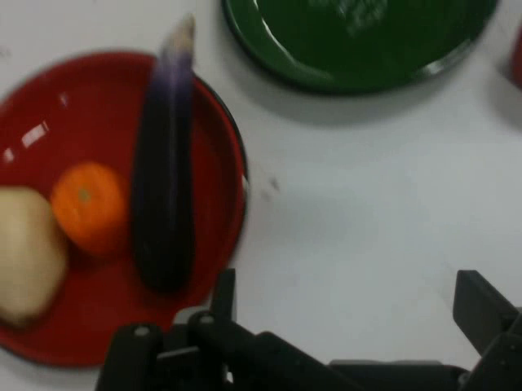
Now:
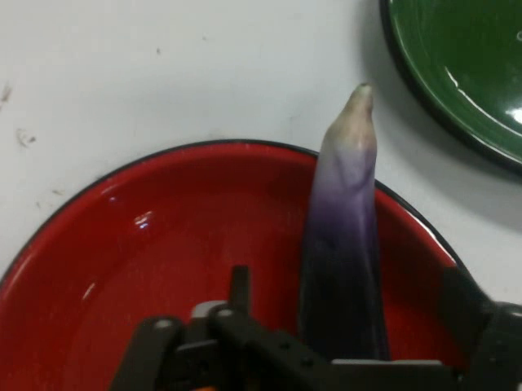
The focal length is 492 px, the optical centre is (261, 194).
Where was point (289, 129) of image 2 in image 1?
hidden
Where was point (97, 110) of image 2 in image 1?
[51, 35]
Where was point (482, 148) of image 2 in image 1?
[262, 63]
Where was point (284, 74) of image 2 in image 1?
[172, 19]
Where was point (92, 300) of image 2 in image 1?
[32, 148]
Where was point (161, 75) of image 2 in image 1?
[95, 15]
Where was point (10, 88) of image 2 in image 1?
out of view
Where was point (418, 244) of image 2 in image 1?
[217, 115]
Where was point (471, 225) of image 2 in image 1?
[264, 115]
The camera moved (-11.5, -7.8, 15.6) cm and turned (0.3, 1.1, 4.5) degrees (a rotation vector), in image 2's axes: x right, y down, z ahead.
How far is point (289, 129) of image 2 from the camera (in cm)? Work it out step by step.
In image 1: hidden, so can't triangulate
Depth ~ 28.3 cm
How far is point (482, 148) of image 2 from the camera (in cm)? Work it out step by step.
In image 1: (262, 63)
Lens distortion: small
Without the rotation = (262, 63) rotated by (-0.3, -1.1, -4.5) degrees = (242, 66)
Disparity in x = 242 - 482 = -240 px
Pixels from centre = 242 - 261 = -19 px
Depth = (focal length * move right - pixels from centre * move ahead) / disparity = (492 * (-11.5) - (-19) * 15.6) / (-240) = (-5658 - (-296.4)) / (-240) = -5361.6 / (-240) = 22.3 cm
